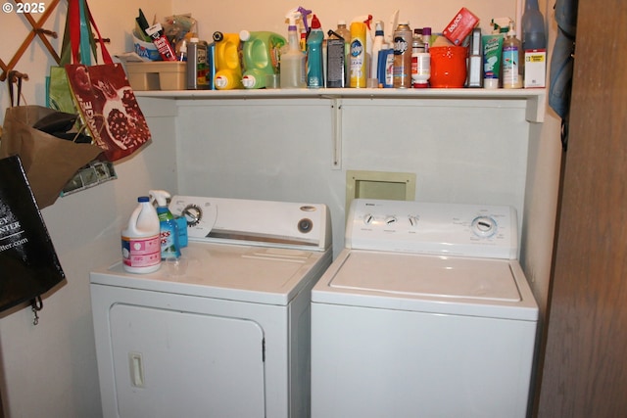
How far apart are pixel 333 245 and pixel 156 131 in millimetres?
989

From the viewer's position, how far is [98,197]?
2.04 meters

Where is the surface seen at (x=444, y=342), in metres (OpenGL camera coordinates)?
(0.39, -0.40, -1.54)

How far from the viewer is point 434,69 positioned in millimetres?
1855

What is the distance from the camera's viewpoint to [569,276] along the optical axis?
1.07 m

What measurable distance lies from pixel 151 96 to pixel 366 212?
1.06m

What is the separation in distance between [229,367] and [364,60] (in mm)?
1217

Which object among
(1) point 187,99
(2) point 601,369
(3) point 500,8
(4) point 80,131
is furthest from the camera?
(1) point 187,99

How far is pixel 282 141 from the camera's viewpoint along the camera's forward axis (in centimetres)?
241

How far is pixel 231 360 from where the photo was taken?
5.65ft

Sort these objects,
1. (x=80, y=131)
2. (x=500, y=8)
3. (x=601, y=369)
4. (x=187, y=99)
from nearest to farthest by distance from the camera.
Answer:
(x=601, y=369) → (x=80, y=131) → (x=500, y=8) → (x=187, y=99)

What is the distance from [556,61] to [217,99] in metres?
1.62

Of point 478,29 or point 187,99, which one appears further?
point 187,99

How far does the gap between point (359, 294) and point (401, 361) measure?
0.25 meters

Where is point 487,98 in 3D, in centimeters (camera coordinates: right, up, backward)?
(72, 46, -212)

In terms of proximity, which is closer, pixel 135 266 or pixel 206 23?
pixel 135 266

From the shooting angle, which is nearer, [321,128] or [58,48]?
[58,48]

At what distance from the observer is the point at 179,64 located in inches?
82.7

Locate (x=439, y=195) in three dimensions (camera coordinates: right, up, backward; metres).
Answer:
(0.56, 0.06, -2.27)

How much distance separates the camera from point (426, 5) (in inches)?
83.4

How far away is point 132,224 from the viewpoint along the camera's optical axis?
5.90 ft

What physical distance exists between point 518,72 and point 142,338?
1624mm

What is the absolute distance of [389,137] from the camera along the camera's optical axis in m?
2.28
